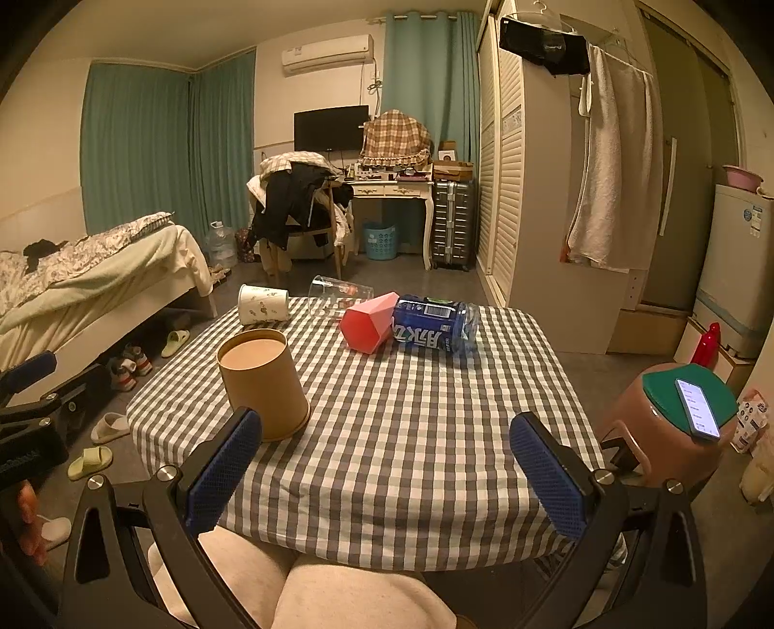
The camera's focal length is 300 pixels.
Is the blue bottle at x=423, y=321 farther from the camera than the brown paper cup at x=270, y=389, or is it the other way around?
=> the blue bottle
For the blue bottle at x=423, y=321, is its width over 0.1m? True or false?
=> false
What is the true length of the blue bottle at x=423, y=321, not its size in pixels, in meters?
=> 0.113m
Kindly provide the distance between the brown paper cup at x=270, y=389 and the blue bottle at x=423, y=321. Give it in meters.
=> 0.214m
